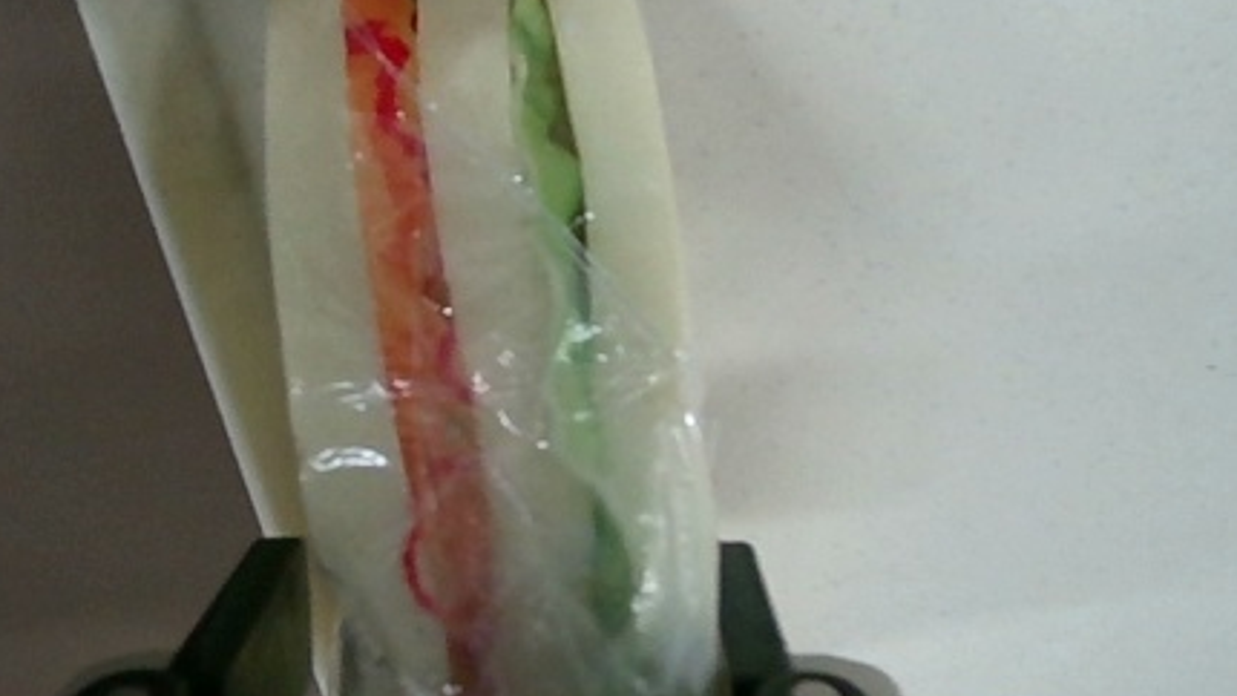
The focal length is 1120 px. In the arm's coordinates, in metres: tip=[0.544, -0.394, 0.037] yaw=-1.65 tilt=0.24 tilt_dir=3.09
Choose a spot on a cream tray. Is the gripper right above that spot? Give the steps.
Cream tray: pixel (1045, 102)
Spot straight below the gripper: (519, 448)
Offset right in the picture ~ 0.082 m
Offset up in the picture ~ 0.063 m
Picture right, in the arm's axes = (cos(yaw), sin(yaw)) = (cos(-1.65), sin(-1.65)) = (-0.079, -0.997)
Picture up, in the arm's axes = (-sin(yaw), cos(yaw)) = (0.997, -0.079)
Move = offset right * picture right + offset up * picture up = 0.082 * (-0.079, -0.997) + 0.063 * (0.997, -0.079) = (0.056, -0.087) m
Goal = tip + move = (0.544, -0.394) + (0.056, -0.087) = (0.600, -0.481) m
Distance to move = sqrt(0.056**2 + (-0.087)**2) = 0.103 m
Lined up (within 0.02 m)? 0.103 >= 0.02, so no
